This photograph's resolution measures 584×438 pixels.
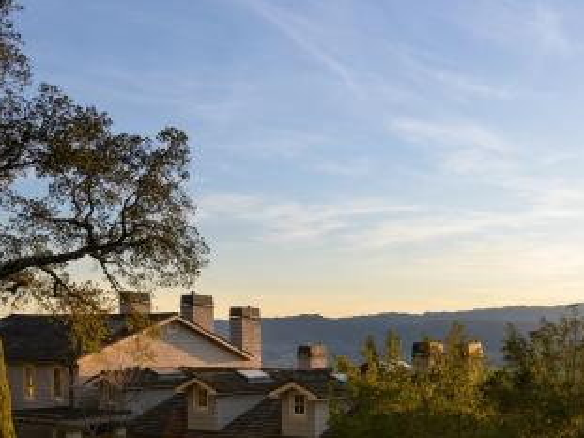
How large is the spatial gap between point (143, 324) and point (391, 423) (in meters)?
9.40

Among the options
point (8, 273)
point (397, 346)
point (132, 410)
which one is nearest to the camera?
point (8, 273)

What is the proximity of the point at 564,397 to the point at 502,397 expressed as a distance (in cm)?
203

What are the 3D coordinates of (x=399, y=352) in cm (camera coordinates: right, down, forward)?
(402, 499, 3113)

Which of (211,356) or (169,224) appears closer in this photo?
(169,224)

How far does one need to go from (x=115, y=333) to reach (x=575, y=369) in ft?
85.7

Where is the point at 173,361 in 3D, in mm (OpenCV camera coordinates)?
(-6694, 8180, 49011)

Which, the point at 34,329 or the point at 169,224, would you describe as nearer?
the point at 169,224

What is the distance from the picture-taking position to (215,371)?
44.1 m

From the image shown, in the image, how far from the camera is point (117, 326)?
48374 millimetres

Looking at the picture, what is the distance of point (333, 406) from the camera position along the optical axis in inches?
1220

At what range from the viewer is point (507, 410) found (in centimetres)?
2667

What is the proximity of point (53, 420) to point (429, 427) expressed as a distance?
21.3 metres

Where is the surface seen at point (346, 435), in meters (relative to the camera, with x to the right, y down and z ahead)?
(1.95, 7.62, 29.60)

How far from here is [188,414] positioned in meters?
39.4

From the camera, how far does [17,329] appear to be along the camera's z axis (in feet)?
163

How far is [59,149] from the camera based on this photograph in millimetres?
21652

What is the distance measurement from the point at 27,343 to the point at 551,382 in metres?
30.8

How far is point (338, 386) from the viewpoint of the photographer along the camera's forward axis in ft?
121

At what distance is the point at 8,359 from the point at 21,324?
486 centimetres

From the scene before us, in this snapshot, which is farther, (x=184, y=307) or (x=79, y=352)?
(x=184, y=307)

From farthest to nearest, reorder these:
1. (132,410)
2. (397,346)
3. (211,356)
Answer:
1. (211,356)
2. (132,410)
3. (397,346)

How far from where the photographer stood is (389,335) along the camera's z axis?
3126cm
